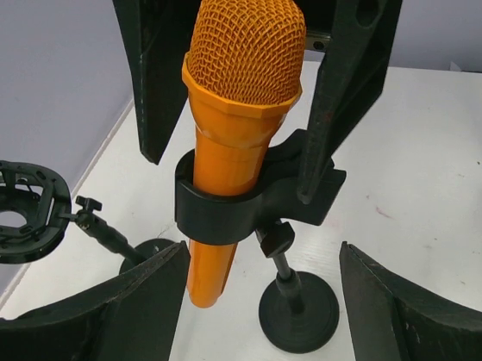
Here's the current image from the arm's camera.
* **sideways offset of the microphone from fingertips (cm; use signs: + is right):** -0.6
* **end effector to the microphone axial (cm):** 3.4
